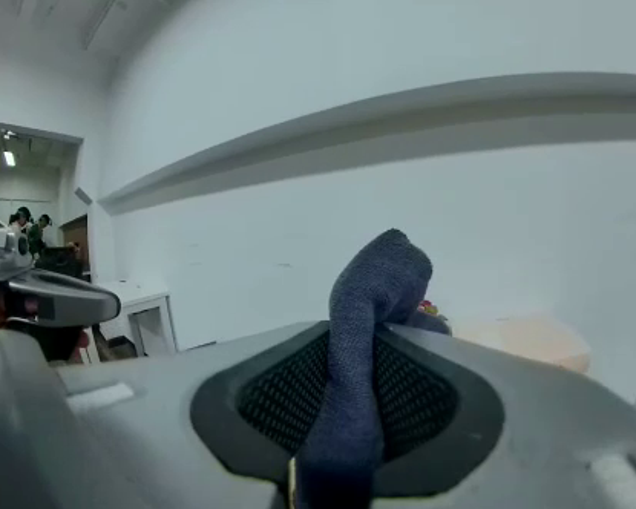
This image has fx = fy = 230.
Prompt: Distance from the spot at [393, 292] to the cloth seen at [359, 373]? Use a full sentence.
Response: The straight-line distance between the cloth seen at [359, 373] and the spot at [393, 292] is 1.6 in.

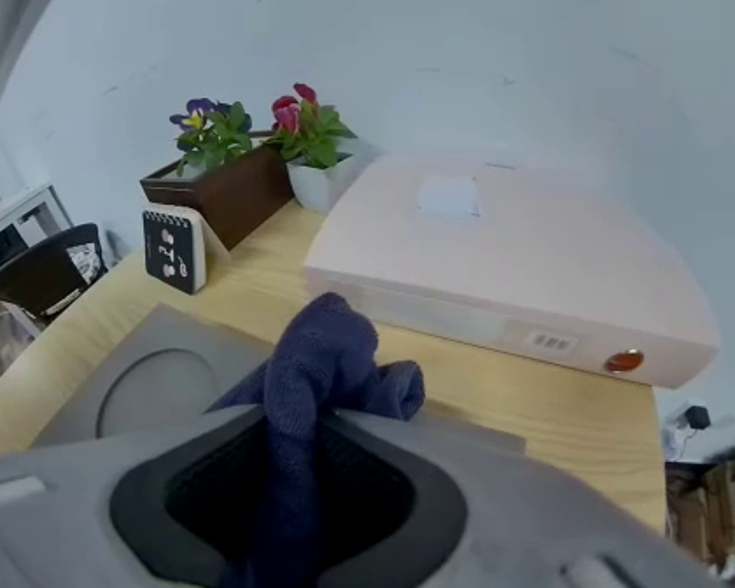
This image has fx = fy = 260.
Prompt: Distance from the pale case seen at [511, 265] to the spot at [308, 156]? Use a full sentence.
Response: The straight-line distance between the spot at [308, 156] and the pale case seen at [511, 265] is 9.4 in.

